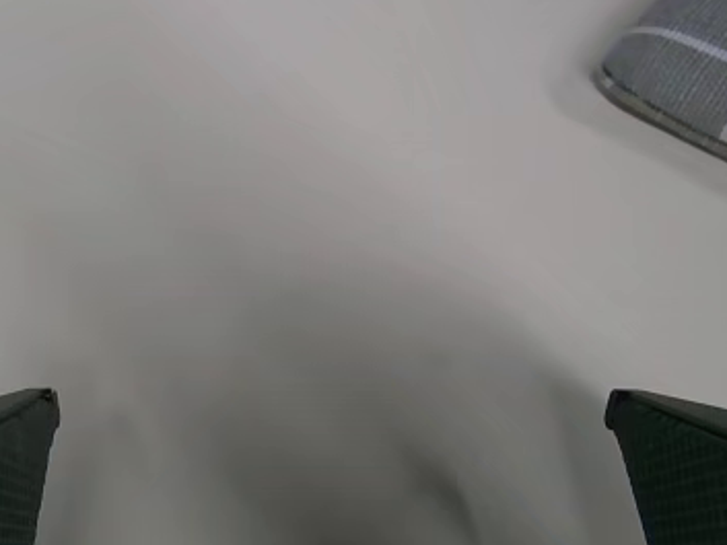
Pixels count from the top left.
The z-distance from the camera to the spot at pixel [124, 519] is 4.4 in.
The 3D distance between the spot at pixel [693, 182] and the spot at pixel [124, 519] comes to 4.6 in.
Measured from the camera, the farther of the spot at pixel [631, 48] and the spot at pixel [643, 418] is the spot at pixel [631, 48].
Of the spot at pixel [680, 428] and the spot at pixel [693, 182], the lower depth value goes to the spot at pixel [680, 428].
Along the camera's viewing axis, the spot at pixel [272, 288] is 5.3 in out.
